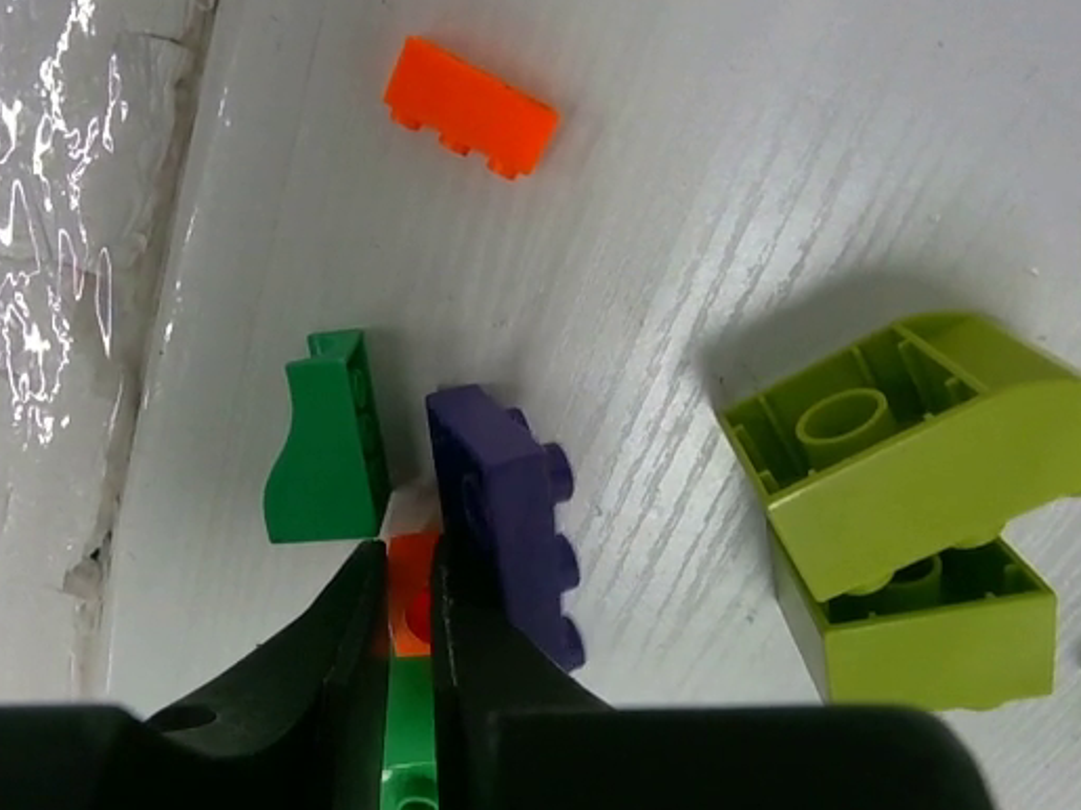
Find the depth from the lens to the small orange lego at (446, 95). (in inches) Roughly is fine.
5in.
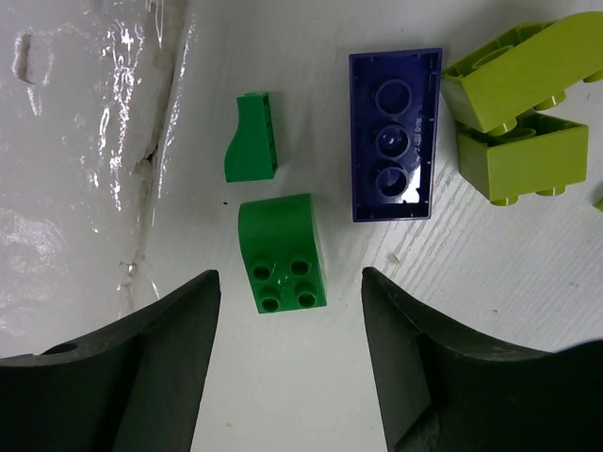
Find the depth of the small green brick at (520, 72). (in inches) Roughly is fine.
4in.
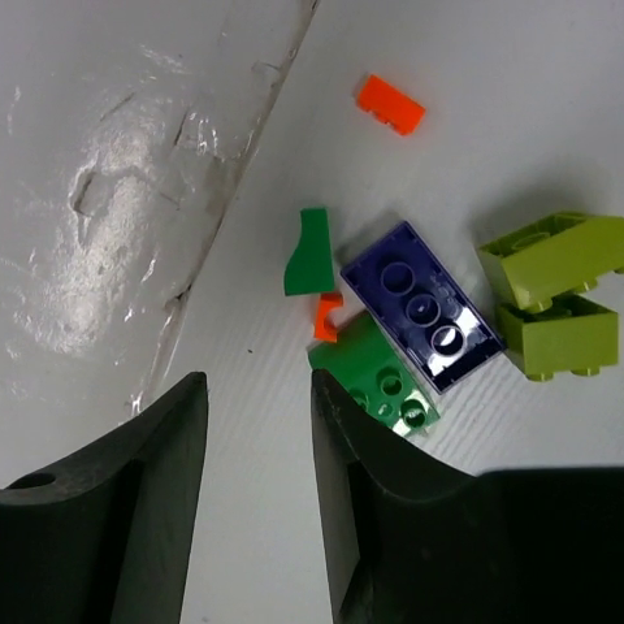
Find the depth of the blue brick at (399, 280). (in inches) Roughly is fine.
8in.
